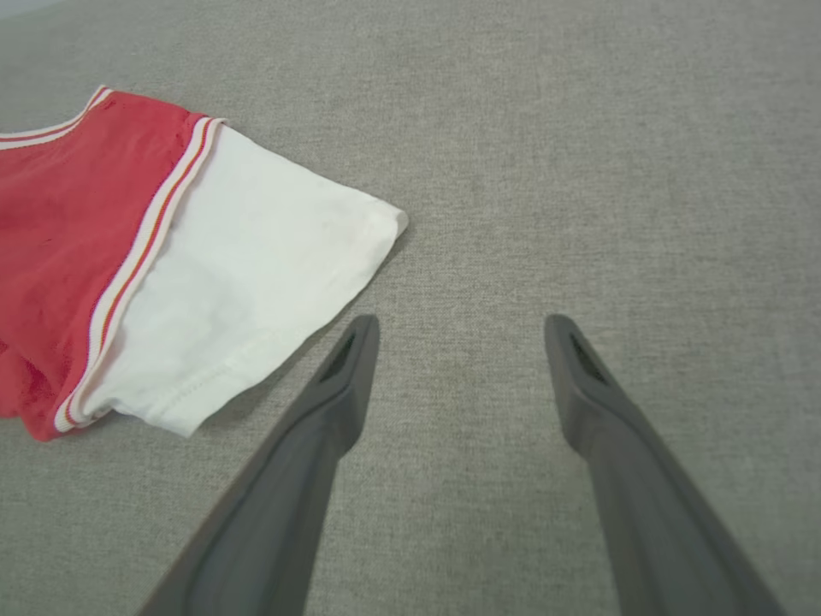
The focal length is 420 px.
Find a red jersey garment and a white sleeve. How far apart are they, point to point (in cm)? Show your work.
Red jersey garment: at (42, 204), depth ≈ 22.0 cm
White sleeve: at (281, 238), depth ≈ 18.4 cm
Offset in the image plane ≈ 15.4 cm
Depth offset = 22.0 − 18.4 = 3.6 cm
Distance = √(offset in the image plane² + depth offset²) = √(15.4² + 3.6²) = 15.8 cm
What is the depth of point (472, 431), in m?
0.151
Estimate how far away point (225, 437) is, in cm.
16.4
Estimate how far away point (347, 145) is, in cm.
20.5
